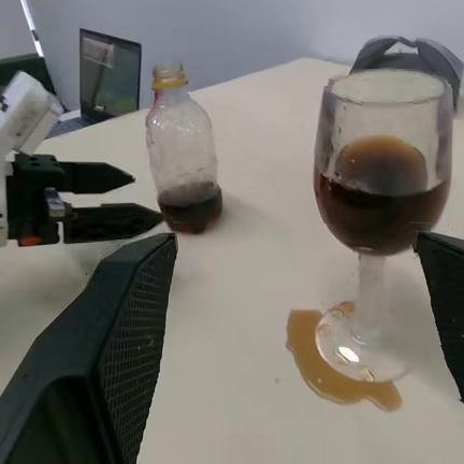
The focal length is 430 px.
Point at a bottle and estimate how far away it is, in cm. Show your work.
Position in the image: (184, 163)
Edges: (169, 65), (193, 232)
Size in pixels = √((193 − 169)² + (232 − 65)²) = 169 px
Real size ≈ 14.0 cm
Distance from the camera = focal length × real size / size in pixels = 430 × 14.0 / 169 = 35.6 cm
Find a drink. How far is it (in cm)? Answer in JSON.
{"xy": [377, 203], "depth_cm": 18.5}
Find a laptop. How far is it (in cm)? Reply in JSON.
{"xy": [110, 58], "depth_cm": 91.6}
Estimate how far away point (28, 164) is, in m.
0.28
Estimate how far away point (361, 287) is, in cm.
25.2
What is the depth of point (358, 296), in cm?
28.8
